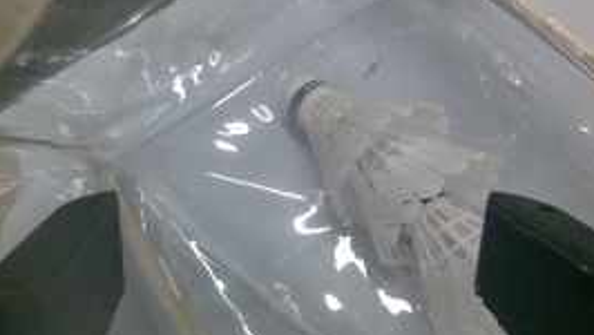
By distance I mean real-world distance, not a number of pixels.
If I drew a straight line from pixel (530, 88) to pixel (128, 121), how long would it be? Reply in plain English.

The segment joining pixel (530, 88) and pixel (128, 121) has a length of 8.5 in.

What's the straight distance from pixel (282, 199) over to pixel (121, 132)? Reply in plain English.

The distance of pixel (282, 199) from pixel (121, 132) is about 4.0 in.

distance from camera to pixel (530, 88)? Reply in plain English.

Pixel (530, 88) appears at a camera distance of 10.1 in.

